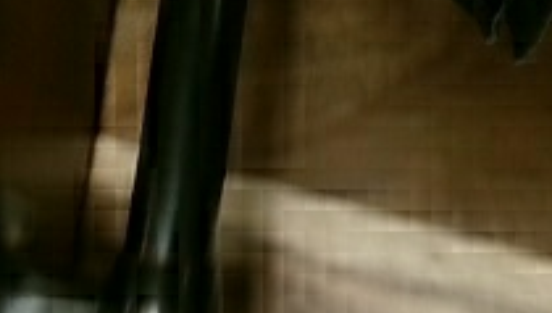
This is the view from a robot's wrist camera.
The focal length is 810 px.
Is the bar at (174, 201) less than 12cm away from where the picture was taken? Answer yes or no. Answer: No
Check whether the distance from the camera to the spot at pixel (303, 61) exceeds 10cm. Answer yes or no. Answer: Yes
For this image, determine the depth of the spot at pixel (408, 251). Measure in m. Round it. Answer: About 0.25m
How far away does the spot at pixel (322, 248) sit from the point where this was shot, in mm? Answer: About 258mm
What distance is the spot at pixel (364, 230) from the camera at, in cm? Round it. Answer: About 26cm
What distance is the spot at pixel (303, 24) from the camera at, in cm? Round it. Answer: About 27cm
